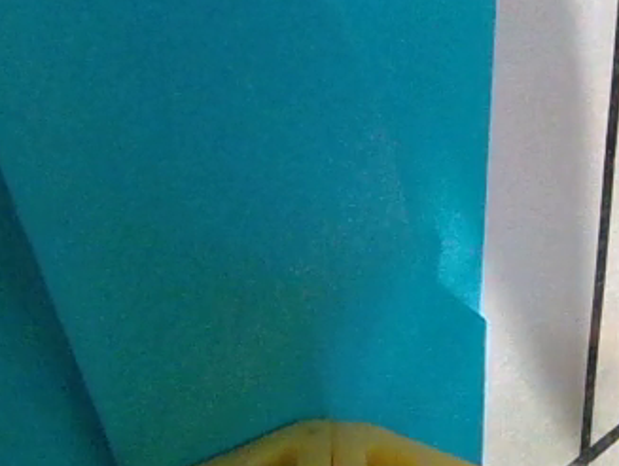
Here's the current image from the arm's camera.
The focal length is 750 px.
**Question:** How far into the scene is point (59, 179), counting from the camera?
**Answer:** 64 mm

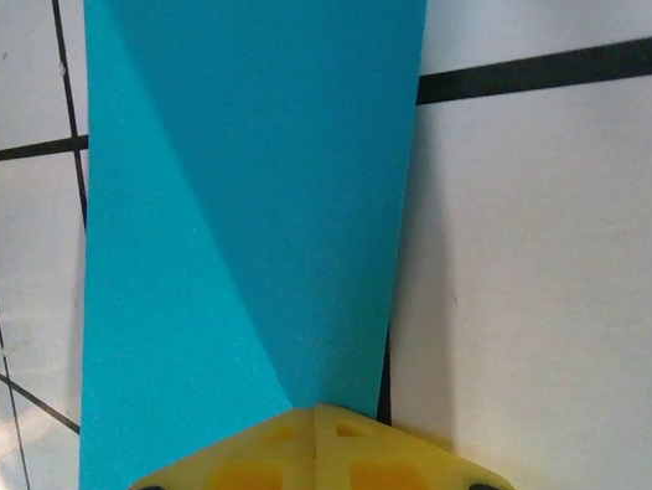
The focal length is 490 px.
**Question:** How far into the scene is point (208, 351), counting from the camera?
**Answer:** 109 mm

